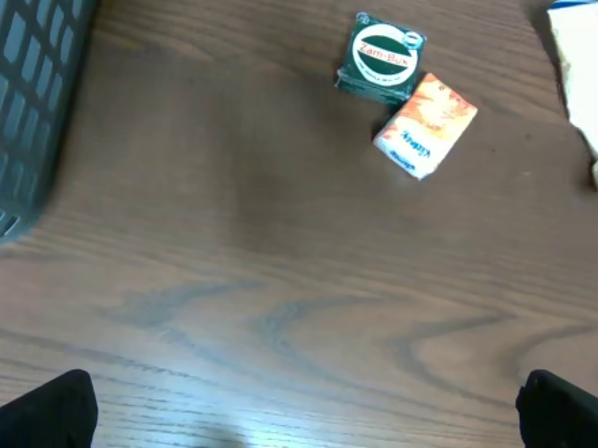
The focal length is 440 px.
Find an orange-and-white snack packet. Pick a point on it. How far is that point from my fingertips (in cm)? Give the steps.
Where the fingertips would meet: pixel (299, 397), depth ≈ 9.5 cm
Orange-and-white snack packet: pixel (416, 140), depth ≈ 35.4 cm
Forward = object depth − fingertip depth = 35.4 − 9.5 = 25.9 cm
Right of the fingertips ≈ 9.1 cm
Down from the fingertips ≈ -11.6 cm
Distance = √(forward² + right² + down²) = √(25.9² + 9.1² + (-11.6)²) = 29.8 cm
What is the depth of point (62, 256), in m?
0.342
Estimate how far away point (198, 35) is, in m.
0.377
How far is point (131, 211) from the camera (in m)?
0.352
